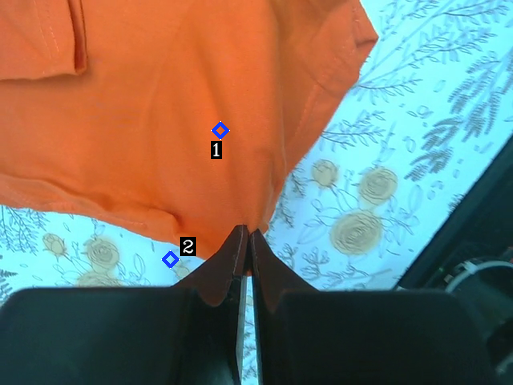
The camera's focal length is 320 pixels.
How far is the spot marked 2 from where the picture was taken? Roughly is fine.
26 cm

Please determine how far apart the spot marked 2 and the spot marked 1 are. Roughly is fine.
13 cm

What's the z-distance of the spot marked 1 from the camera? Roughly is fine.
18 cm

